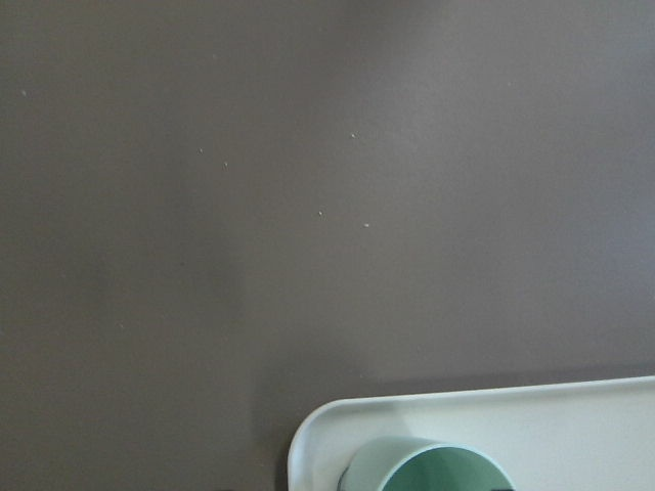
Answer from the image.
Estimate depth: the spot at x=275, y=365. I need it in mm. The spot at x=275, y=365 sits about 301 mm away.
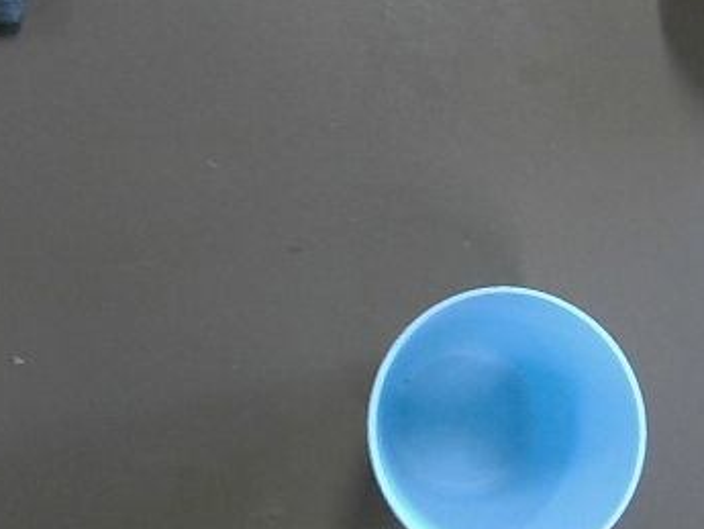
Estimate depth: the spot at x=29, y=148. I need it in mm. The spot at x=29, y=148 sits about 349 mm away.
